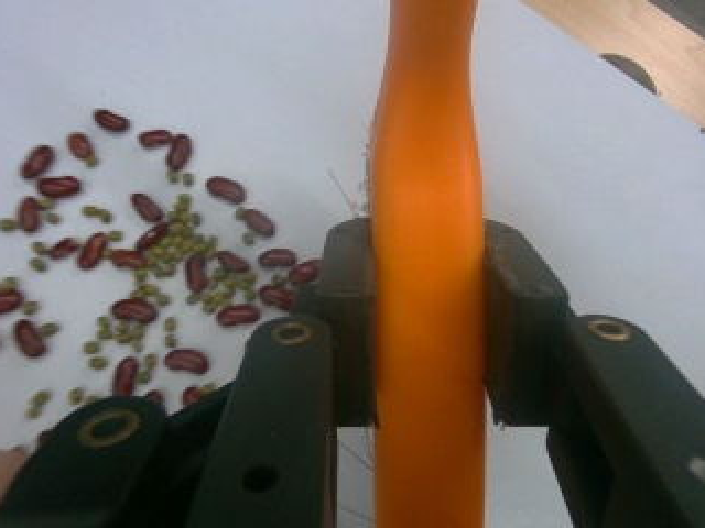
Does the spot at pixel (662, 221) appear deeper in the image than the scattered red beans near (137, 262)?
yes

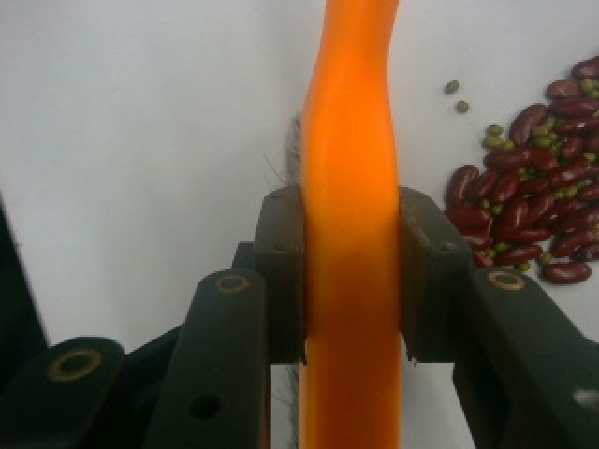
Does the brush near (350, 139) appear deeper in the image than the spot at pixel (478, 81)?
no

